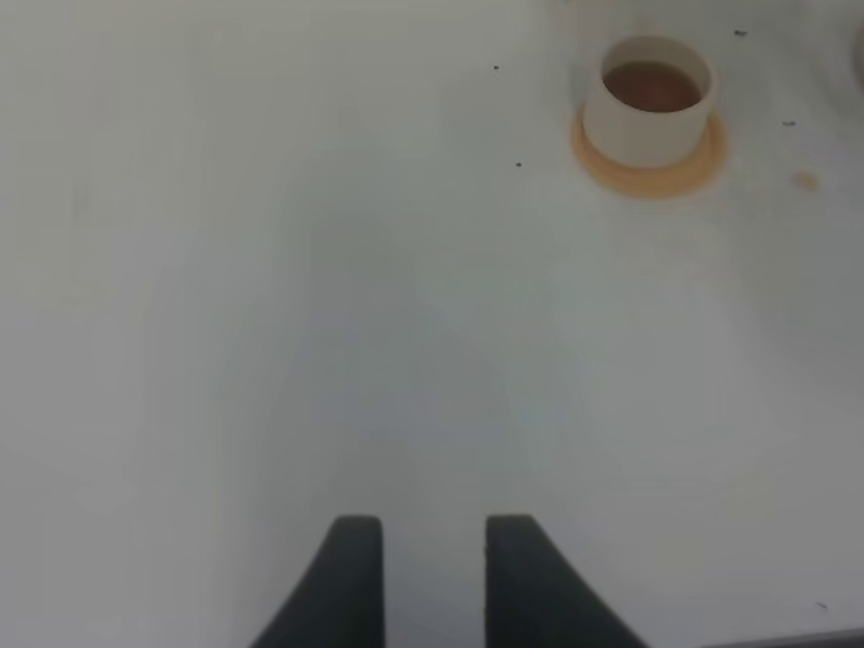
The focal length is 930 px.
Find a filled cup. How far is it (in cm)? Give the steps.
Position in the image: (654, 94)
Opposite edges: (627, 166), (671, 38)
Span in pixels = √((671 - 627)² + (166 - 38)²) = 135 px
Actual span ≈ 6.3 cm
Distance from the camera = focal length × actual span / span in pixels = 930 × 6.3 / 135 = 43.4 cm
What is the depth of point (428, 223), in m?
0.454
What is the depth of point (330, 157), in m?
0.477
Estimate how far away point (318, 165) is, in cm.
47.6
